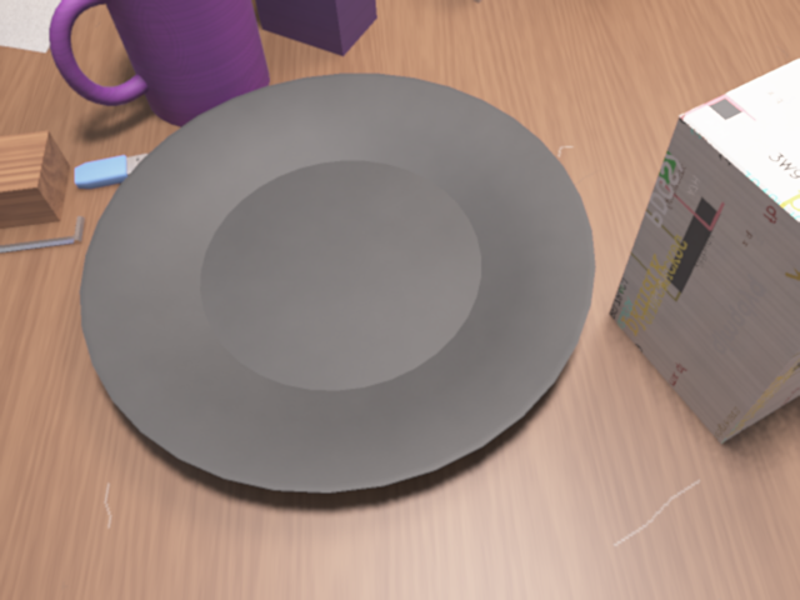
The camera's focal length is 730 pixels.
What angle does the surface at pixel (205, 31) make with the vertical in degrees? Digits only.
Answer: 0
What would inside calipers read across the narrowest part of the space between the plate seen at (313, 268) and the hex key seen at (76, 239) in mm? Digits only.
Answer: 24
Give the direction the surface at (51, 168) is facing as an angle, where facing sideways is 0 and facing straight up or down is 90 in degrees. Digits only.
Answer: 0
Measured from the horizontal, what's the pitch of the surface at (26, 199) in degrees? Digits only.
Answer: 90
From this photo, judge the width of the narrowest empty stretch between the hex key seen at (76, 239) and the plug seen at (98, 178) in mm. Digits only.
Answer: 20
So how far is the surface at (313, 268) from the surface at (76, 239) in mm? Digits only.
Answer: 124
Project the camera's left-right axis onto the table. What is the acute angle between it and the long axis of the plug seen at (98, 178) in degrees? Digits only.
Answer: 13
